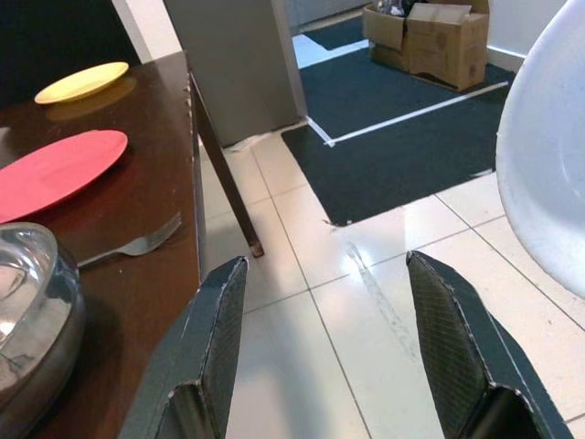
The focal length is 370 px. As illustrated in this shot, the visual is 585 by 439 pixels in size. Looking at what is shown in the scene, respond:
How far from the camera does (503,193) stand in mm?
147

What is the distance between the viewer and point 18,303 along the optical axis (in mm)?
215

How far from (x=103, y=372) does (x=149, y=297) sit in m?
0.058

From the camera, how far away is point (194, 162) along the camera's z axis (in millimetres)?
424

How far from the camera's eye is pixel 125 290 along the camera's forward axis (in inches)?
10.77

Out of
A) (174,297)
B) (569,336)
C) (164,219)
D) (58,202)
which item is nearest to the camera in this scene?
(174,297)

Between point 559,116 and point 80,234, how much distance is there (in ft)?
1.240

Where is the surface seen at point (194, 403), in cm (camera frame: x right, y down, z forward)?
(-1.8, 3.2, 6.5)

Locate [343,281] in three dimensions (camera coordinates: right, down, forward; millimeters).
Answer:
(135, 180, 1071)

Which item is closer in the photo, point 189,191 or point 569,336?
point 189,191

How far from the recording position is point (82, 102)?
769 mm

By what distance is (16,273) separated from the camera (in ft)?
0.723

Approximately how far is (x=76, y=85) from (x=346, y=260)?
0.843 m

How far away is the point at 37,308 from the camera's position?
175 millimetres

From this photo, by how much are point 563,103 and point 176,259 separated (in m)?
0.253

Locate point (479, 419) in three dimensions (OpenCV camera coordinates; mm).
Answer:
(33, 36, 67)

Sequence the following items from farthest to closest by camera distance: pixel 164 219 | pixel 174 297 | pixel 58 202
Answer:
pixel 58 202, pixel 164 219, pixel 174 297

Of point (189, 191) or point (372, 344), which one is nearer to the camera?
point (189, 191)

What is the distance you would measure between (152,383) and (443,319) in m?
0.060

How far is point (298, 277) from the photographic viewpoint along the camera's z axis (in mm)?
1119

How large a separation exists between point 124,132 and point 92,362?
410 millimetres

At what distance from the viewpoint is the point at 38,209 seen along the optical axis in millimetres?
398

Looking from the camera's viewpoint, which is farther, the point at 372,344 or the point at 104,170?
the point at 372,344
